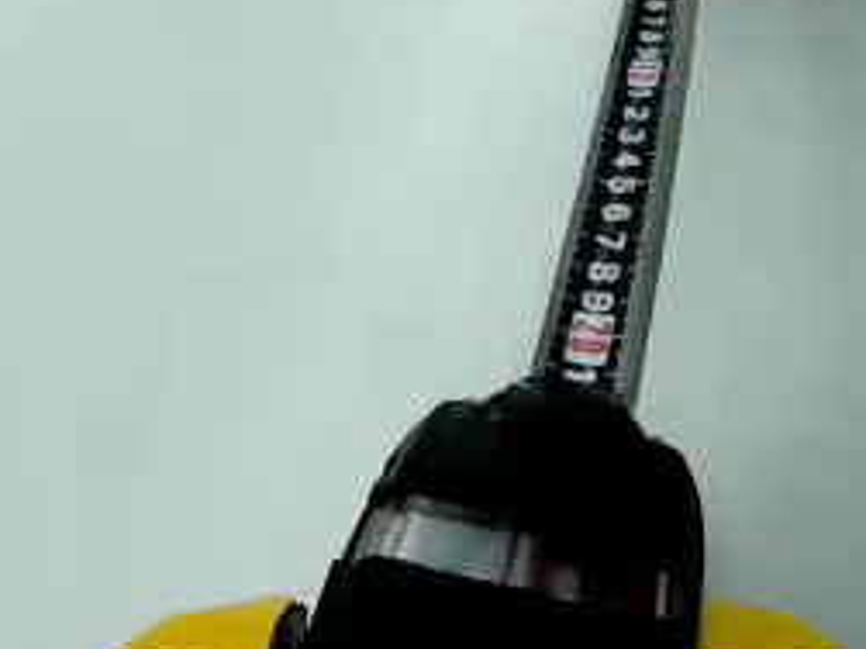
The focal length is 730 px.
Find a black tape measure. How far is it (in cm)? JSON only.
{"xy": [612, 246], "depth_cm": 20.4}
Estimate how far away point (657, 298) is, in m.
0.197
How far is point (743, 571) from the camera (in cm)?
15.3
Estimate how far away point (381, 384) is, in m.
0.181
